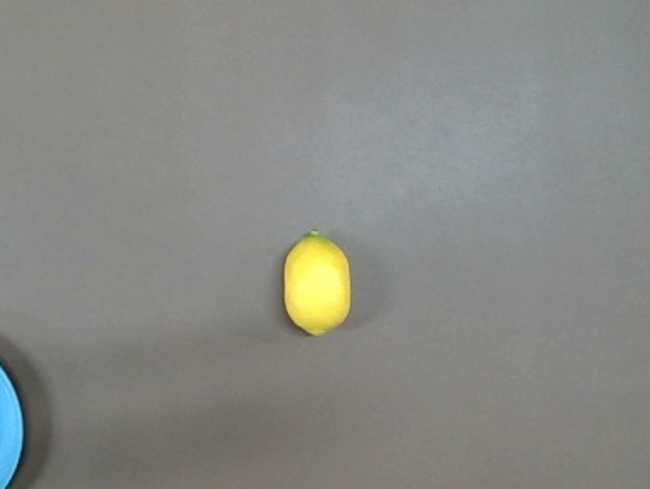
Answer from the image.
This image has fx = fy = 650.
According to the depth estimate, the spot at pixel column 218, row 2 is 60.9 cm from the camera.
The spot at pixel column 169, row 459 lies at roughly 62.0 cm from the camera.
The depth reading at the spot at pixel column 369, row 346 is 61.7 cm.
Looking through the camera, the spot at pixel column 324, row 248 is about 56.7 cm away.
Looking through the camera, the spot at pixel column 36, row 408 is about 61.8 cm away.
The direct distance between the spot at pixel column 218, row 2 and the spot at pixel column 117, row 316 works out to 30.8 cm.
